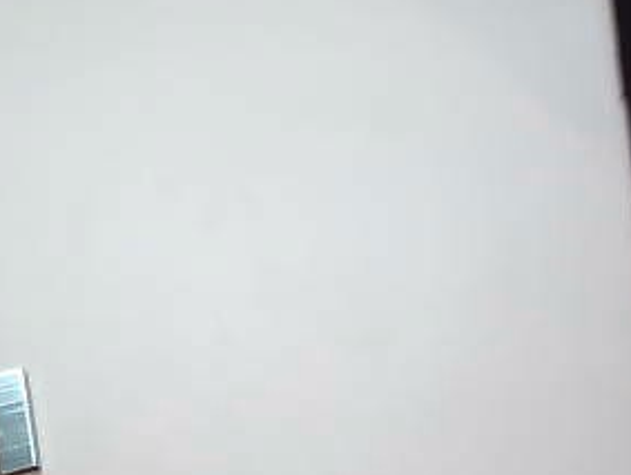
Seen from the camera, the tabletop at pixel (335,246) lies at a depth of 0.346 metres.
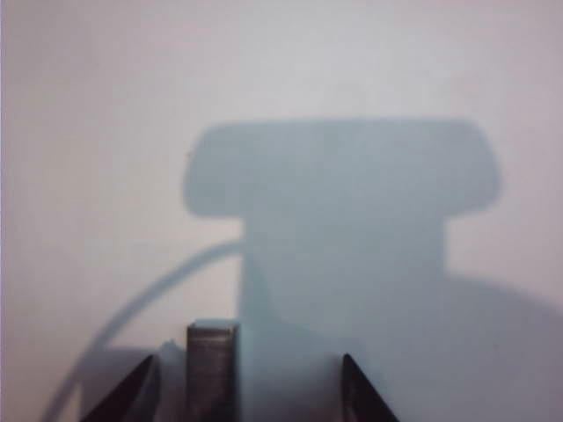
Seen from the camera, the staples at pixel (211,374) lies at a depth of 0.096 metres.
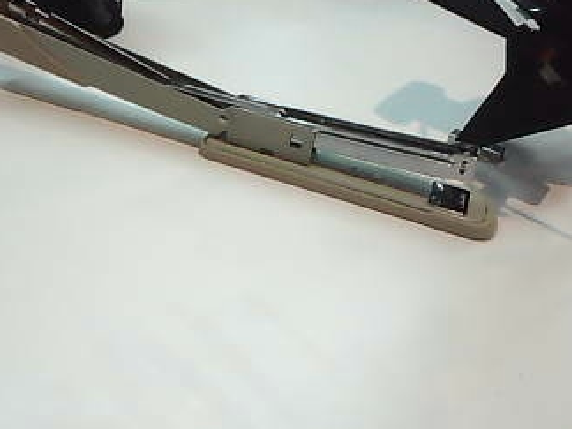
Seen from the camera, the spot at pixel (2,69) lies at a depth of 0.475 metres.
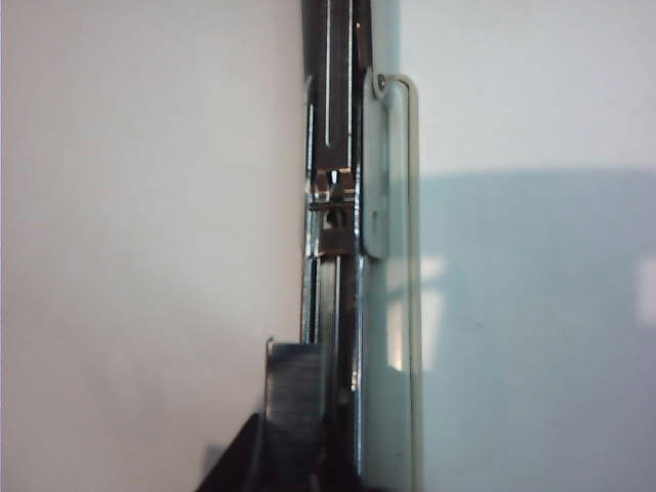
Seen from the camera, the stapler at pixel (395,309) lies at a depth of 0.140 metres.
